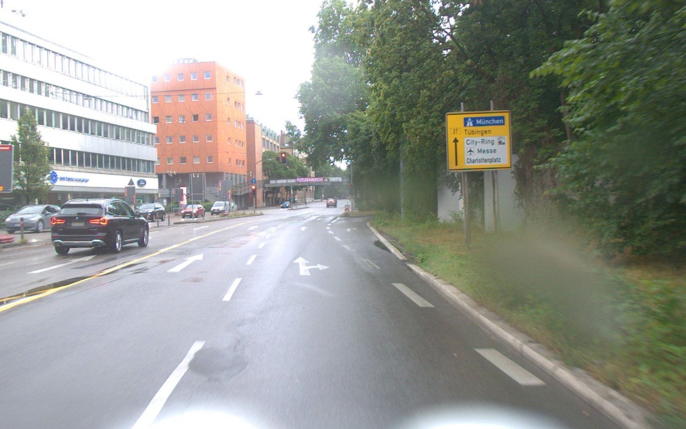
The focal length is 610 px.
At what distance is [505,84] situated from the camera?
1844cm

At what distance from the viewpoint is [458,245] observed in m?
17.8

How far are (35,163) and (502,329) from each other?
5315 cm

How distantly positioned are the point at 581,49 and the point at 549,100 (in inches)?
456

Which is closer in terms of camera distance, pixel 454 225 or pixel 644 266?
pixel 644 266

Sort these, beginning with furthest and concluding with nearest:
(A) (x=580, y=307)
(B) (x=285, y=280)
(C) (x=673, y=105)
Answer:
(B) (x=285, y=280) > (C) (x=673, y=105) > (A) (x=580, y=307)

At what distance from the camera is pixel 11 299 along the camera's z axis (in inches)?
387

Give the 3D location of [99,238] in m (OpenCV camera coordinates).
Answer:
(-7.07, 0.65, 17.71)

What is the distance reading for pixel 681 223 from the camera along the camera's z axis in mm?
10645

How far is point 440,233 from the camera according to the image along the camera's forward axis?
24578mm

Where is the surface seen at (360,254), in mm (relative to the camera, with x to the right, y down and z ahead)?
(541, 1220, 19470)

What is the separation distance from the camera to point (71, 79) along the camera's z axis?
6996 centimetres

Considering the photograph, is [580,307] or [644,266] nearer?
[580,307]

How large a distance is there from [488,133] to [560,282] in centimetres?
945

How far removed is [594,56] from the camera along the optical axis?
8100 millimetres

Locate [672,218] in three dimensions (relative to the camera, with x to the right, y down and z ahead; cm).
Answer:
(563, 6, 1046)

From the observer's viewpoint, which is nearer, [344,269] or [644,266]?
[644,266]

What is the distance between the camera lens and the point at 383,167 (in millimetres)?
44362

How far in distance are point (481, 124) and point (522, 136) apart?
2.85 m

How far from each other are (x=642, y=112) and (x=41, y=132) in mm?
53761

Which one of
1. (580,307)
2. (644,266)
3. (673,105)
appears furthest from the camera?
(644,266)

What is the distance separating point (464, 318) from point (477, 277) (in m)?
2.73

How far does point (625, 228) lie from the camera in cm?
1174
